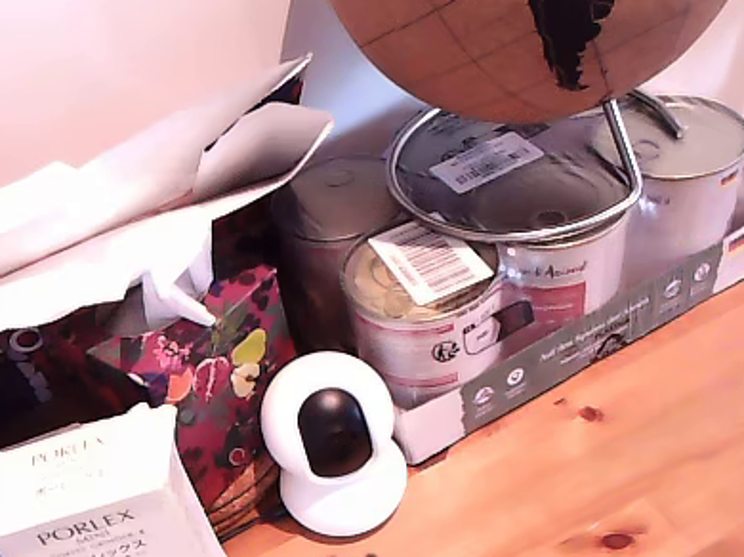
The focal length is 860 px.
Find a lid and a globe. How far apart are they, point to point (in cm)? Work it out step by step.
Lid: at (336, 203), depth: about 58.6 cm
Globe: at (502, 23), depth: about 42.1 cm
Difference in the image plane: about 9.3 cm
Depth difference = 58.6 - 42.1 = 16.5 cm
Straight-line distance = sqrt(difference in the image plane^2 + depth difference^2) = sqrt(9.3^2 + 16.5^2) = 18.9 cm
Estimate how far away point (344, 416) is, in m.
0.498
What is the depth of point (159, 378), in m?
0.460
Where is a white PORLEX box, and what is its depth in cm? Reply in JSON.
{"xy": [90, 510], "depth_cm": 40.0}
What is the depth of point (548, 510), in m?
0.551
